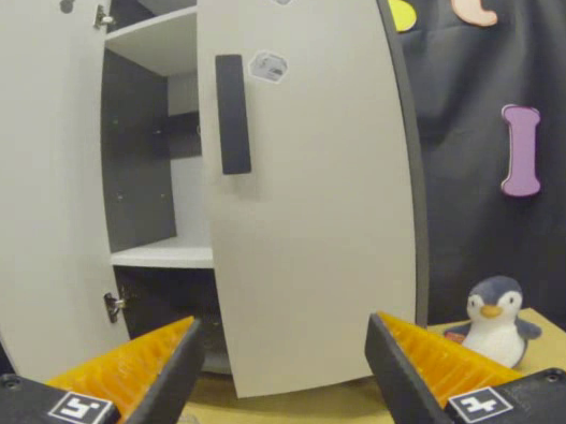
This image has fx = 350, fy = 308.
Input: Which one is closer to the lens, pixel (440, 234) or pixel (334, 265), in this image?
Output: Looks like pixel (334, 265).
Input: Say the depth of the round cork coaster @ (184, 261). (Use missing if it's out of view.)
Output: missing
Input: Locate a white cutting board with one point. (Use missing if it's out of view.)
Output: missing
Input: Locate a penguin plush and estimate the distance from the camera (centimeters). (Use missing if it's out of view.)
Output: (496, 320), 49.3 cm
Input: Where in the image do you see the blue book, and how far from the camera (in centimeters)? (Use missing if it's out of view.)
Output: missing
